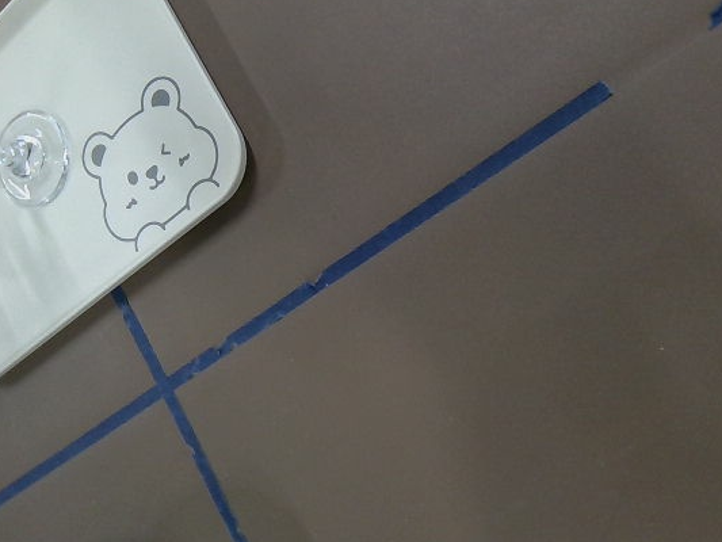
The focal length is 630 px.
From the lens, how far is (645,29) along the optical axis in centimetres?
30.7

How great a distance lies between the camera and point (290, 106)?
14.93 inches

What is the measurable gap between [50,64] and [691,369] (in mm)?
454

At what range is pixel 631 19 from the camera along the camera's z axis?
309mm

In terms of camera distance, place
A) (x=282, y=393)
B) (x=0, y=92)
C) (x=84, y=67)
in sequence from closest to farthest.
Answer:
(x=282, y=393) → (x=84, y=67) → (x=0, y=92)

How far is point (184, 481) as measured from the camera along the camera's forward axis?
1.350 ft

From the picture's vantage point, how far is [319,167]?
373 millimetres

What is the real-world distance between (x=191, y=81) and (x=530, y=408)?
28.8 centimetres

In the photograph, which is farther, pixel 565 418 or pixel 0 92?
pixel 0 92

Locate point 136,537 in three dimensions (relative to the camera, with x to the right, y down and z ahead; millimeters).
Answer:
(-152, 181, 427)

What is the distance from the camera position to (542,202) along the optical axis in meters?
0.326

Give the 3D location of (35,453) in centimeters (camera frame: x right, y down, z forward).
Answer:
(-23.8, 13.3, 46.0)

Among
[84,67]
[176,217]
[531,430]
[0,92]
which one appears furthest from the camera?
[0,92]

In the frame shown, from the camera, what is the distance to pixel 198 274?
40.6cm

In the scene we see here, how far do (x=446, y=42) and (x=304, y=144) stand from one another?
10.1cm

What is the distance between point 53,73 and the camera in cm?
44.8

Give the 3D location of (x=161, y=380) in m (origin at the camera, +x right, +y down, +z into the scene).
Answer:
(-0.132, 0.072, 0.417)

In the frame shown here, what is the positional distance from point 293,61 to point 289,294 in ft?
0.464

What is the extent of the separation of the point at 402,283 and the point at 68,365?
0.844 ft

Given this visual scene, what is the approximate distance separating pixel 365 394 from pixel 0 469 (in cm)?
30.5

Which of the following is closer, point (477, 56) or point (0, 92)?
point (477, 56)

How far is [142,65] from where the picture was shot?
418 mm

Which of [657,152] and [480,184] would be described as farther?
[480,184]
